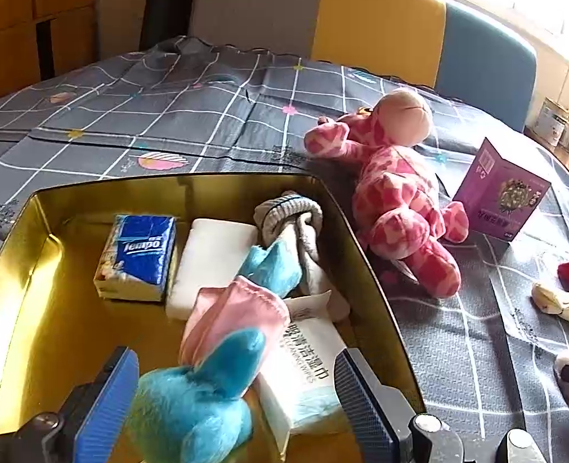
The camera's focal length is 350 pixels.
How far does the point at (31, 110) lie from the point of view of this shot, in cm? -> About 50.8 cm
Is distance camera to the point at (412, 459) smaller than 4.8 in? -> Yes
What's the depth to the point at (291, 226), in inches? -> About 10.8 in
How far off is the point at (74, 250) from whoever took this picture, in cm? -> About 27.8 cm
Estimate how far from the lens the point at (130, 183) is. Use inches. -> About 11.5 in
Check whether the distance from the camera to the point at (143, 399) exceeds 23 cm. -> No
